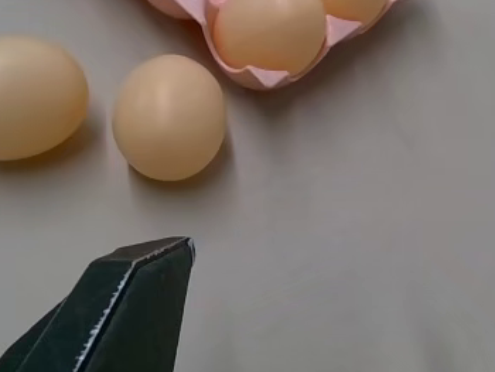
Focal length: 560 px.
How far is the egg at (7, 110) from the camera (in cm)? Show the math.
Actual size ≈ 4.0 cm
Endpoints: (7, 37), (7, 160)
Size in pixels = 160 - 37 = 123 px
Distance from the camera = focal length · actual size / size in pixels = 560 · 4.0 / 123 = 18.2 cm
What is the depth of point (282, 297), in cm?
19.5
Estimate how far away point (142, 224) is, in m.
0.197
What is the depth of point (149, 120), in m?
0.186
